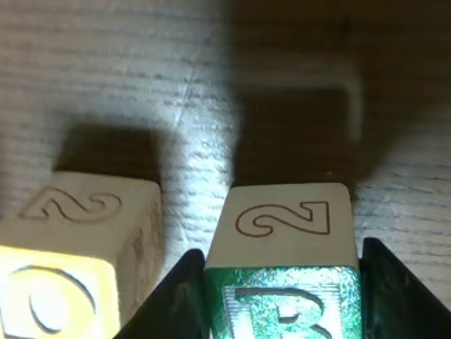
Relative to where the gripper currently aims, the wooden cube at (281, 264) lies 2 mm to the right and 13 mm up.
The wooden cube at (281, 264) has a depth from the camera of 82 mm.
